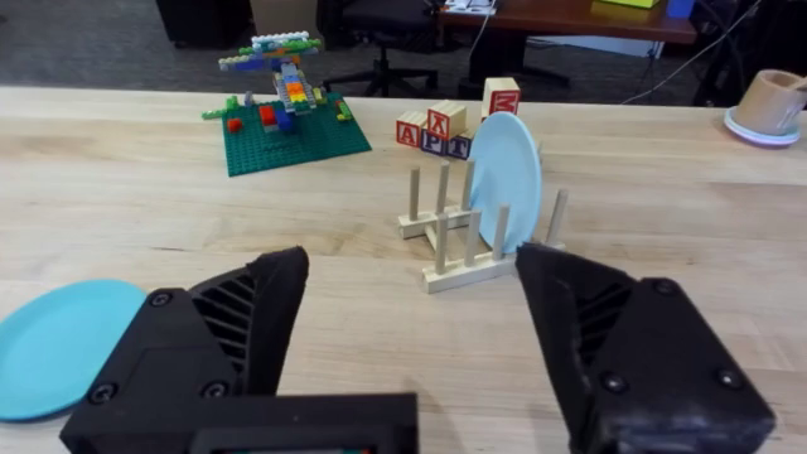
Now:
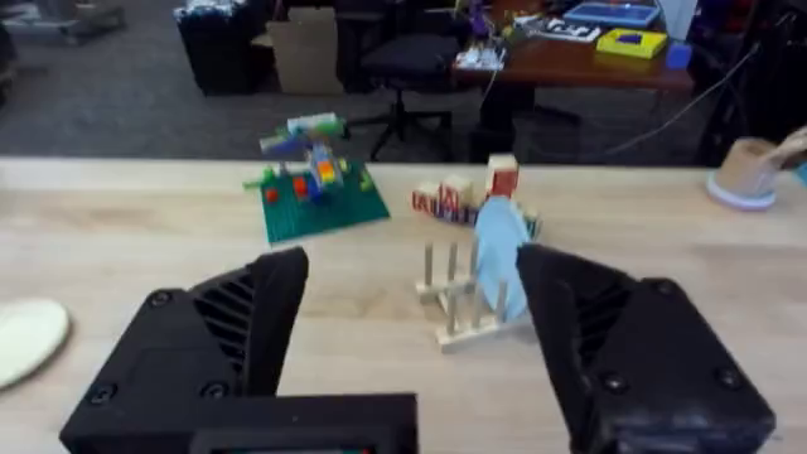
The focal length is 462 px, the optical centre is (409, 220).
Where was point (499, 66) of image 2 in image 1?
[491, 11]
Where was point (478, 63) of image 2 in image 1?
[468, 9]
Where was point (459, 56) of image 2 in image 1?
[448, 2]
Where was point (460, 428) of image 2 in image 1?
[450, 376]
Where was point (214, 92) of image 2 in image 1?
[187, 45]
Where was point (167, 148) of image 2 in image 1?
hidden
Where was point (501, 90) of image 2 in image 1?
[491, 40]
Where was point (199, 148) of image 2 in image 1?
hidden
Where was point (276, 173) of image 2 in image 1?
[241, 102]
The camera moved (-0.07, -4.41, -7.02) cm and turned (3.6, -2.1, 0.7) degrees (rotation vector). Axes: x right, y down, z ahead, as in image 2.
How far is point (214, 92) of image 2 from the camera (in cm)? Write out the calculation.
Same point in image 1: (187, 45)
Lens distortion: small
Without the rotation = (187, 45) rotated by (-3.6, 2.1, -0.7) degrees = (210, 83)
Disparity in y = 83 − 92 = -9 px, too small to triangulate
Depth ≈ 335.5 cm
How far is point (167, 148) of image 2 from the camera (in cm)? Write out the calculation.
Same point in image 1: hidden, so can't triangulate
Depth ≈ 274.9 cm
